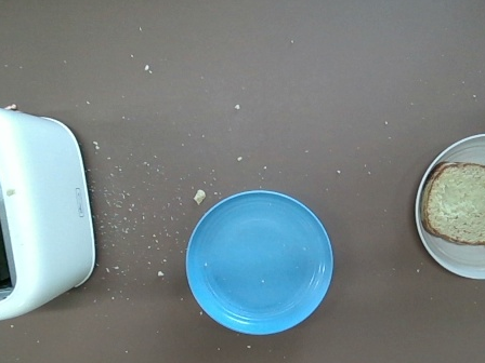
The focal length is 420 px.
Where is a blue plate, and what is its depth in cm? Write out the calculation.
Pixel: (259, 261)
Edge pixels: (186, 262), (332, 262)
Size in the image = 332 - 186 = 146 px
Physical size ~ 19.9 cm
Distance = focal length * physical size / size in the image = 420 * 19.9 / 146 = 57.2 cm
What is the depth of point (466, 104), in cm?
57.1
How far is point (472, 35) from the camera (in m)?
0.561
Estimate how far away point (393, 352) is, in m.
0.608
